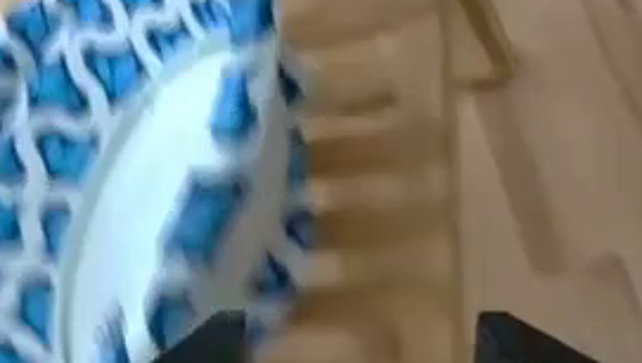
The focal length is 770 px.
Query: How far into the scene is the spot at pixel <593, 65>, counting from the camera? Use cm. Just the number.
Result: 41.8
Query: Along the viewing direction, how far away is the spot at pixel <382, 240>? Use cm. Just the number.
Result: 25.5
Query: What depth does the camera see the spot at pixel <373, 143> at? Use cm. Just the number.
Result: 26.8
